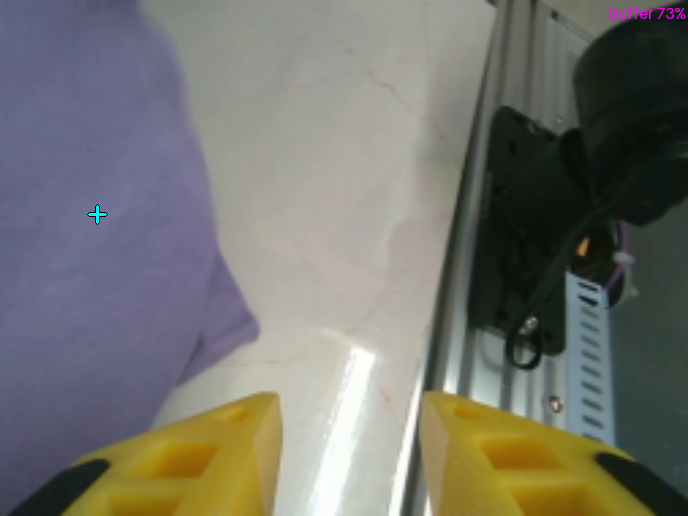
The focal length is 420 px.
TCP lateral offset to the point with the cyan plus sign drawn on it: Left by 12 cm
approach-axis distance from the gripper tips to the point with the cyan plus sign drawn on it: 12 cm
